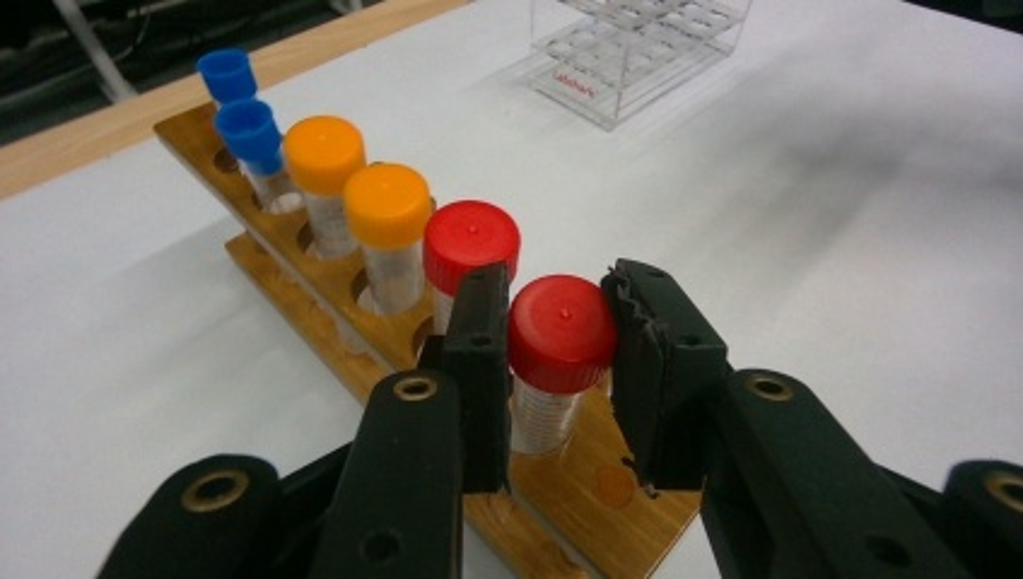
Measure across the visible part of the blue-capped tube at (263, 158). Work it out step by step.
True size ≈ 3.7 cm
Endpoints: (235, 102), (289, 210)
Apparent size = sqrt((289 - 235)^2 + (210 - 102)^2) = 121 px
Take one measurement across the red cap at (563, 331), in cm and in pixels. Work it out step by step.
True size ≈ 2.1 cm
Endpoints: (563, 276), (563, 394)
Apparent size = 394 - 276 = 118 px
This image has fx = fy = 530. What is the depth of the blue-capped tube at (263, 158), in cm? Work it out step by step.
Distance from the camera = focal length * true size / apparent size = 530 * 3.7 / 121 = 16.2 cm
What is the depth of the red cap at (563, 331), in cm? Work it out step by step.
Distance from the camera = focal length * true size / apparent size = 530 * 2.1 / 118 = 9.4 cm
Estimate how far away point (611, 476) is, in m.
0.124
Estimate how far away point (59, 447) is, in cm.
21.5
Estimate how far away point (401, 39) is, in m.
0.431
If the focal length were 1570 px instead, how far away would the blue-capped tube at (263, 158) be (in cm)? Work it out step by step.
Distance from the camera = focal length * true size / apparent size = 1570 * 3.7 / 121 = 48.0 cm
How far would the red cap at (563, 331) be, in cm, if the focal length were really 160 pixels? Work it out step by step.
Distance from the camera = focal length * true size / apparent size = 160 * 2.1 / 118 = 2.8 cm
